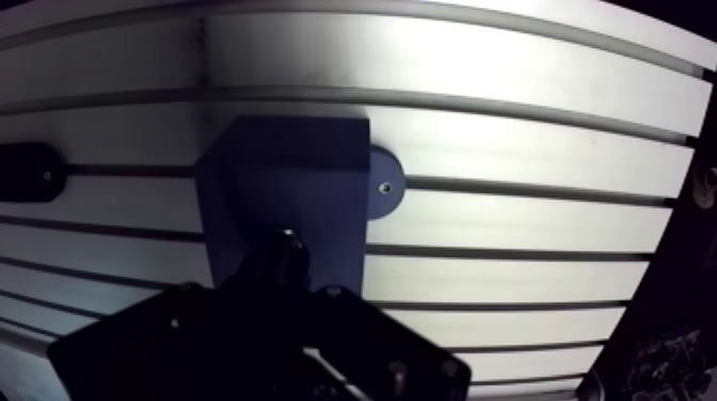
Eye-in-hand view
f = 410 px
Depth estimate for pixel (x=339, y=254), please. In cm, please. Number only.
18.1

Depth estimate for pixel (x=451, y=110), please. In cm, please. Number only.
21.8

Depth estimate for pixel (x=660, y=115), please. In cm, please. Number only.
20.6

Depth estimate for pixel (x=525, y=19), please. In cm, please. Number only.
19.3

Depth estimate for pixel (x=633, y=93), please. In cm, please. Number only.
20.1

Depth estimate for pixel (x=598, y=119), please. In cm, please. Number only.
21.9

